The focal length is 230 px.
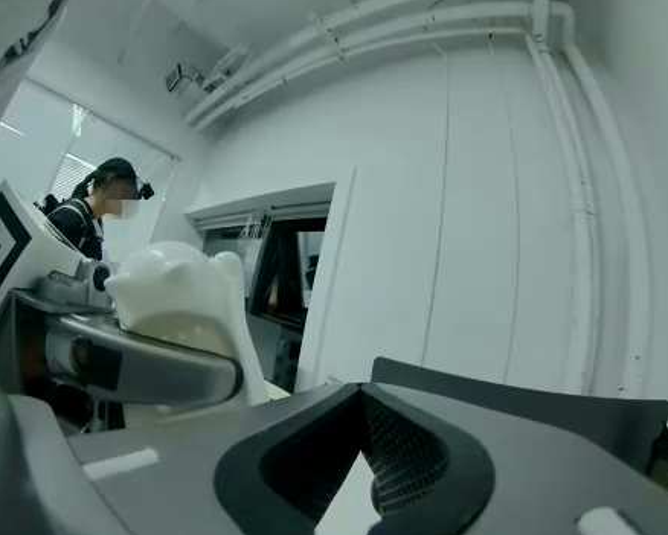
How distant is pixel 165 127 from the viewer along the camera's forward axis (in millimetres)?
1986

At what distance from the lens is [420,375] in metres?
0.535

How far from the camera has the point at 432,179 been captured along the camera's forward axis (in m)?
0.895

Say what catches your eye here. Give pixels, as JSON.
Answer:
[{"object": "figurine", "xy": [177, 293]}]

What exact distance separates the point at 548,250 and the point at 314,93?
1.850 m

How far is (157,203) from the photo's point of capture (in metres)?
2.117

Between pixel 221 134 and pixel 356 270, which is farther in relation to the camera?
pixel 221 134

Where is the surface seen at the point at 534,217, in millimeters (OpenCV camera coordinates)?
(708, -183, 637)

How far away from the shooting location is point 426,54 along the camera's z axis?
1.062 m

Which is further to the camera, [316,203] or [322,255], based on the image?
[316,203]

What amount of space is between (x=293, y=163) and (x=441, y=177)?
0.962 m

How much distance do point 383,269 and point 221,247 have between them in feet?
6.387

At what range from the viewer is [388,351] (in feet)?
2.789

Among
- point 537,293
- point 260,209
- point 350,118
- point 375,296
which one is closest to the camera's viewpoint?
point 537,293

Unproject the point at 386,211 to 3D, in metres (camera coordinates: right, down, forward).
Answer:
(0.229, -0.250, 0.984)

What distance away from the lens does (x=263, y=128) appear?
1848 millimetres

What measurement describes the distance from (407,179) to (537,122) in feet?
2.083

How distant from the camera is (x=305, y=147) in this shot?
4.657ft
